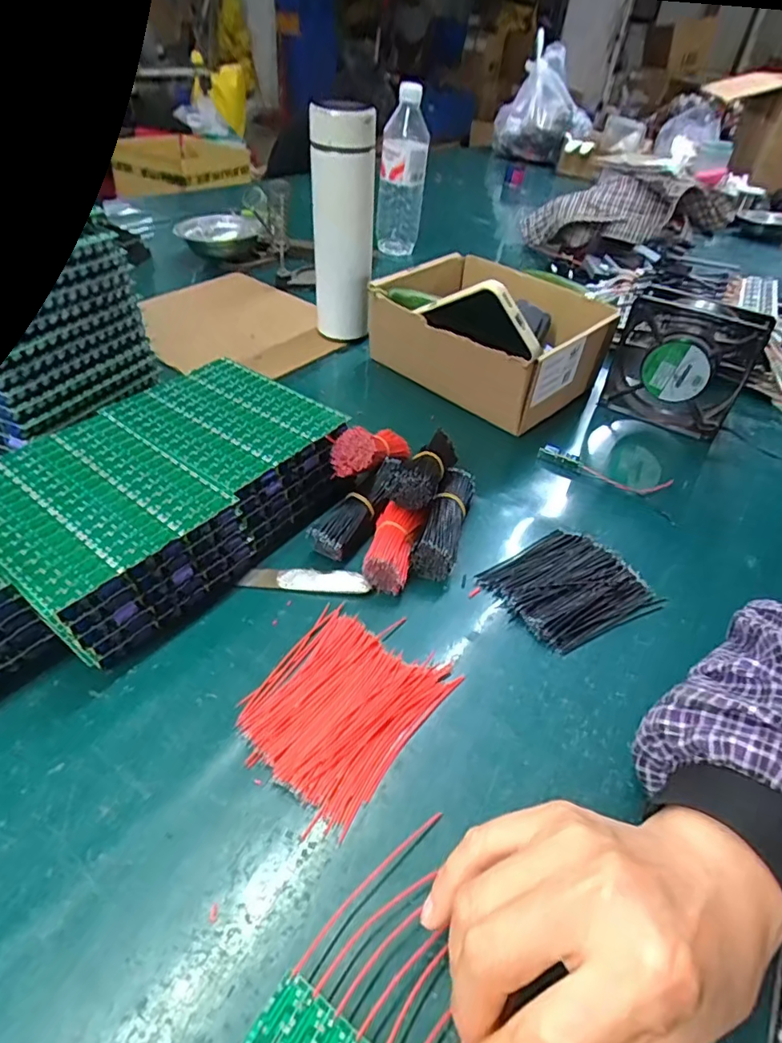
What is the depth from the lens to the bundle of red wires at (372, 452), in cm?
45.6
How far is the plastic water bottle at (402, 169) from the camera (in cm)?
86.1
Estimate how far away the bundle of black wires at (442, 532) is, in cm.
43.1
